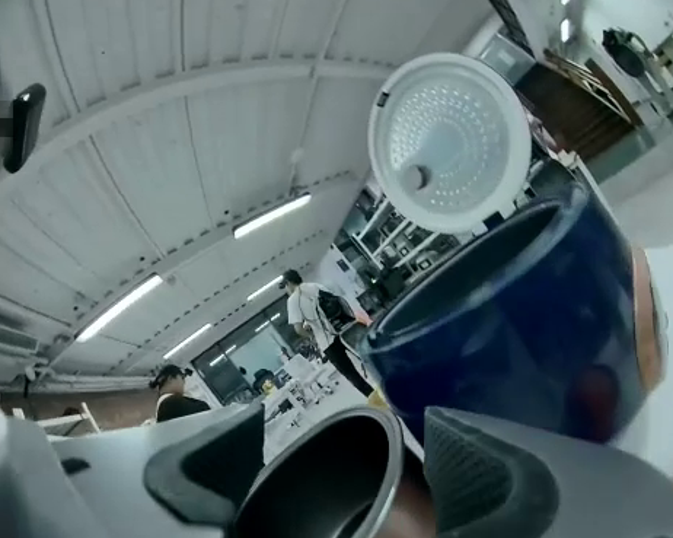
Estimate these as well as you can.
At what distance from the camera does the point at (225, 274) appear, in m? 3.871
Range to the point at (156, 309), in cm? 298.3
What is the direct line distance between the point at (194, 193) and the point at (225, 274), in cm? 209.1
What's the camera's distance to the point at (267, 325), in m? 5.291
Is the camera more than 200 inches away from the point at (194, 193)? Nope.
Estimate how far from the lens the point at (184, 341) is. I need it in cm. 391.4
